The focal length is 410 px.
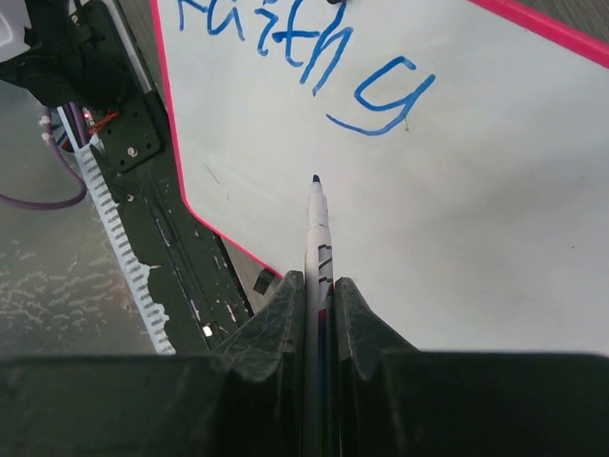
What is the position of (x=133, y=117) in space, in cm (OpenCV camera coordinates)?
(-19.3, -12.6, 47.9)

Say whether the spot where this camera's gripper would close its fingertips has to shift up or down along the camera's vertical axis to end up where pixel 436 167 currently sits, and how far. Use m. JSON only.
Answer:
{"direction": "up", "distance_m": 0.053}

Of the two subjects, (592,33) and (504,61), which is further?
(592,33)

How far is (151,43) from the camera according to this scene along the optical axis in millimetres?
484

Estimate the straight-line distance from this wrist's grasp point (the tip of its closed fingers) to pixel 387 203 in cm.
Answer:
11.9

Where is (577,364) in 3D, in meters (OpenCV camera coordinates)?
(0.023, 0.011, 0.033)

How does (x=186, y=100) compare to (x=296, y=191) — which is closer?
(x=296, y=191)

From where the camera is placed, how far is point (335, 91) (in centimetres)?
22.9

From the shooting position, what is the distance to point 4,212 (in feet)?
1.807

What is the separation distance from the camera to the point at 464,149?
0.656ft

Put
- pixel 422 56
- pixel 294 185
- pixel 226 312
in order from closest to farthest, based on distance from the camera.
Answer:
pixel 422 56
pixel 294 185
pixel 226 312

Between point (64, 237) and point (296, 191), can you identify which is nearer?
point (296, 191)

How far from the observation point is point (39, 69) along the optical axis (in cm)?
37.3

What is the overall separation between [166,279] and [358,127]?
32.9 cm

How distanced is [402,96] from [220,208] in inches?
9.12

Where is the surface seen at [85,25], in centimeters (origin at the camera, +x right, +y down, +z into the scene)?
(-25.7, -23.8, 49.8)

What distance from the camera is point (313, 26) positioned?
0.702 ft

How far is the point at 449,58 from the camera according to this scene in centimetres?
17.7

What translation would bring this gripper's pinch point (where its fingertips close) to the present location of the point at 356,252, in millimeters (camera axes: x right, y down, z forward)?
(31, -3, 144)

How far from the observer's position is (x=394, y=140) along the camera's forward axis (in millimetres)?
223

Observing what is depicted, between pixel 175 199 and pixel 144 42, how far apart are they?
0.187 metres

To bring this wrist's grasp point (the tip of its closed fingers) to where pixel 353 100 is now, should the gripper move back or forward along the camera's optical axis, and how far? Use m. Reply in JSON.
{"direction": "forward", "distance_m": 0.075}

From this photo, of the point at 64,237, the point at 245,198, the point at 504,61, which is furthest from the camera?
the point at 64,237

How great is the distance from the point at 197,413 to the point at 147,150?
19.10 inches

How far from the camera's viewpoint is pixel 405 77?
0.197 meters

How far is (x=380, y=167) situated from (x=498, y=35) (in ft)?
0.316

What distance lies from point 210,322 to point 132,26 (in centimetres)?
35.5
